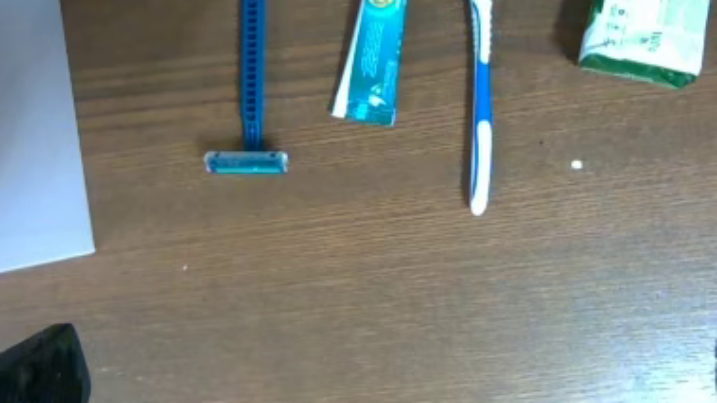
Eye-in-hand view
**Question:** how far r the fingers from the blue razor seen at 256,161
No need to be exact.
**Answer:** Approximately 24cm.

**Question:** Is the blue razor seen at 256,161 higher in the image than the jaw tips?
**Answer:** Yes.

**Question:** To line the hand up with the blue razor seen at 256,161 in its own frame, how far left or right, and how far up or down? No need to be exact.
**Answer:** 7cm left and 8cm down.

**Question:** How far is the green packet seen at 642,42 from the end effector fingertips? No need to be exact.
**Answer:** Approximately 26cm.

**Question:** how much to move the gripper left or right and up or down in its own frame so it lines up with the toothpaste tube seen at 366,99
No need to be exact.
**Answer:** 1cm left and 5cm down.

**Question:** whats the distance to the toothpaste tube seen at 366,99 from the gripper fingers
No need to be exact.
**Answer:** Approximately 24cm.

